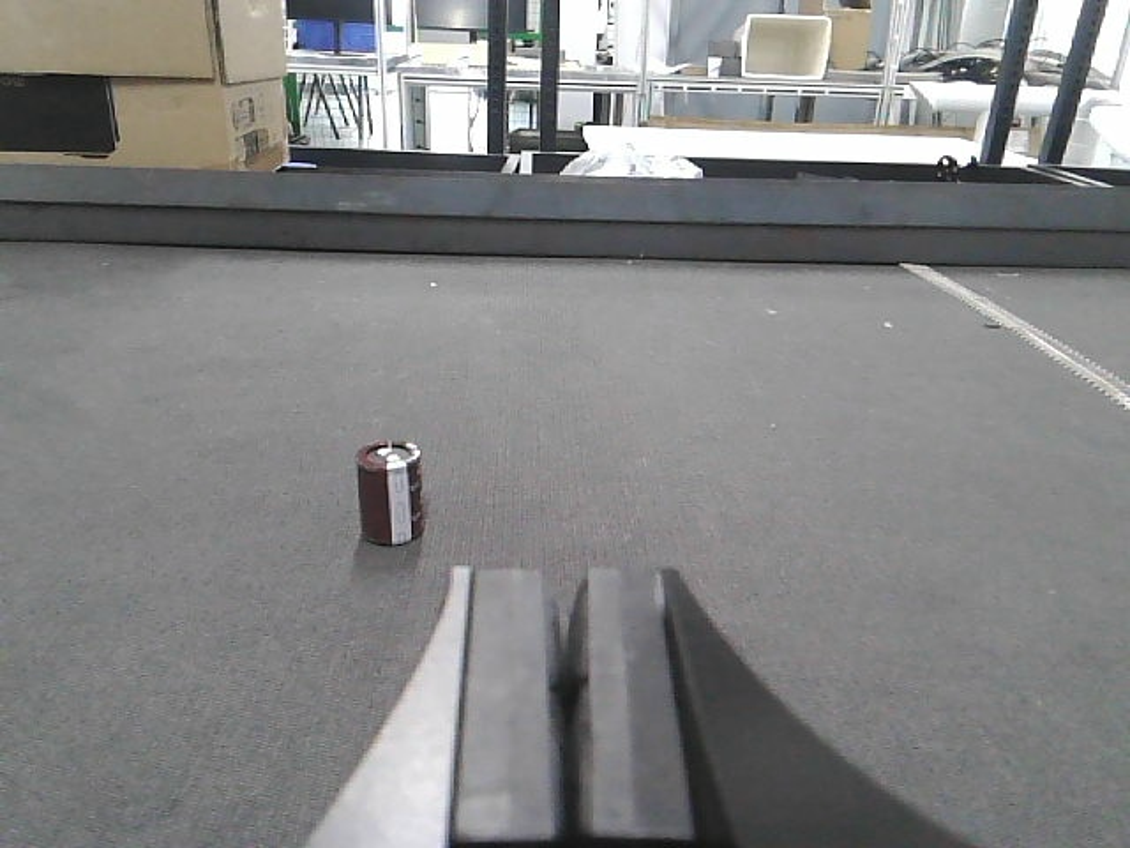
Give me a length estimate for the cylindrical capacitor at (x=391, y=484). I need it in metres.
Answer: about 0.050m
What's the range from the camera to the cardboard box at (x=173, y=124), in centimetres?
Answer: about 91.5cm
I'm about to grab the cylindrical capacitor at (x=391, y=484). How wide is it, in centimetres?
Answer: about 2.9cm
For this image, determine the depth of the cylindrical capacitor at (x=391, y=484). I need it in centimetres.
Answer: about 41.0cm
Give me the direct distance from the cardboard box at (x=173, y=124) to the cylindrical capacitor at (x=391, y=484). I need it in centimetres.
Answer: about 68.4cm
